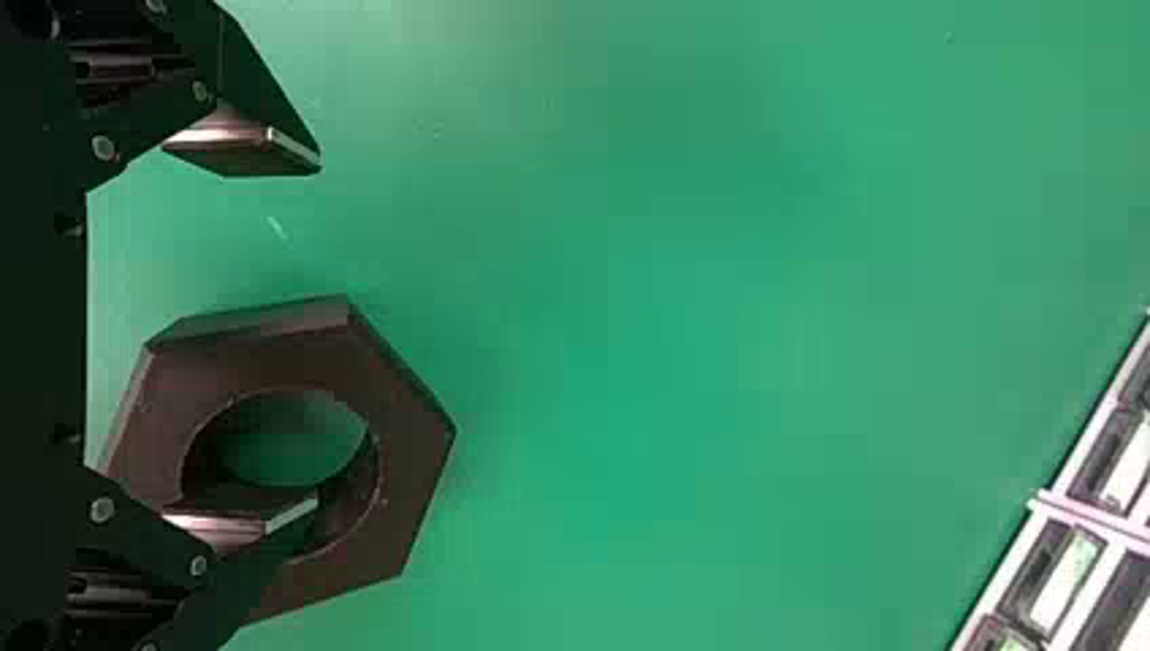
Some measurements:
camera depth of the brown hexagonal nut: 151 mm.
